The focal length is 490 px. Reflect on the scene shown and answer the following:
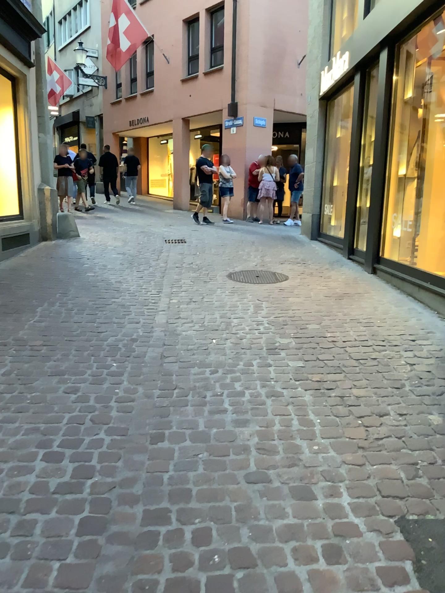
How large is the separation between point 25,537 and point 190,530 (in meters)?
0.55

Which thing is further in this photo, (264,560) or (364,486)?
(364,486)

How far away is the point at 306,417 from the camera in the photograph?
8.23 feet

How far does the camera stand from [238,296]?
4730 millimetres

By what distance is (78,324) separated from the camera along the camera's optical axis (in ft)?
12.6

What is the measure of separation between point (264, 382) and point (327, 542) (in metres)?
1.30

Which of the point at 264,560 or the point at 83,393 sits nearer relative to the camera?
the point at 264,560

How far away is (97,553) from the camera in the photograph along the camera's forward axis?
5.27ft

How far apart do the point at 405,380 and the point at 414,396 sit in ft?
0.69

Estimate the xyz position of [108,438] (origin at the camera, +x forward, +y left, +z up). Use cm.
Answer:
(228, 52, -68)

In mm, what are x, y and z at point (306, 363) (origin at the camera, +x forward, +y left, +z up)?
(3176, -543, -474)

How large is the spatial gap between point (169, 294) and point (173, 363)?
1.71 metres

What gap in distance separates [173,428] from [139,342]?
1.21 m

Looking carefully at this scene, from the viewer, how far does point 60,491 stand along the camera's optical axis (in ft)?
6.24

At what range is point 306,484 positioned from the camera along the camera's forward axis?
6.44 ft

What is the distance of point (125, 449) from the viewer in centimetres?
219

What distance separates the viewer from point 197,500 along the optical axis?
1859 millimetres

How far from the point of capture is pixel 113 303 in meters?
4.45

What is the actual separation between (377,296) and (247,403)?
2529 millimetres

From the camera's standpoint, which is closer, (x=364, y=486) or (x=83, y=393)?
(x=364, y=486)

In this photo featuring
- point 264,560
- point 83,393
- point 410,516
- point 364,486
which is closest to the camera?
point 264,560

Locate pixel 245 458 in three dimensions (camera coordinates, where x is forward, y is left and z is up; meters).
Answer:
(2.13, -0.10, -0.73)

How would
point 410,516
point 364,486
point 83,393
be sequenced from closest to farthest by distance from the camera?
point 410,516 → point 364,486 → point 83,393
